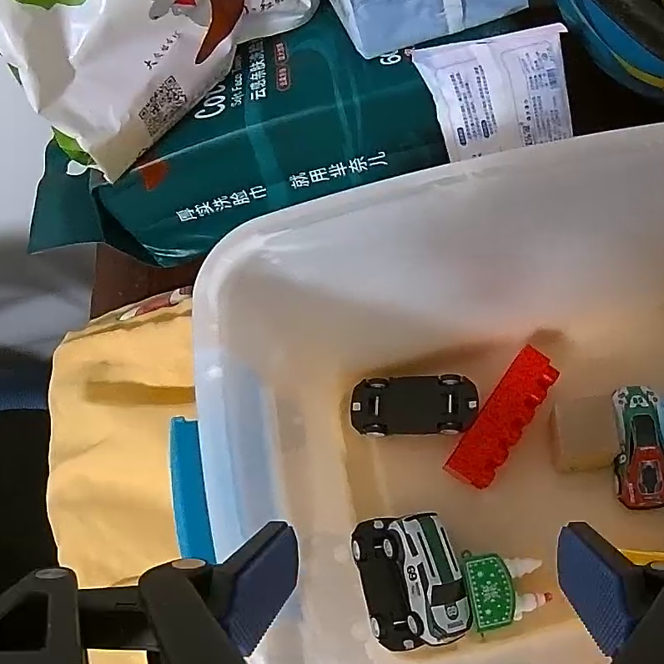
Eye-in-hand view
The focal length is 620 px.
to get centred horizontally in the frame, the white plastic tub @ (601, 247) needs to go left.
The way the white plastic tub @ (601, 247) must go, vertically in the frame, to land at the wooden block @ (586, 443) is down.
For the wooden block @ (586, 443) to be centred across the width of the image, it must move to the left.
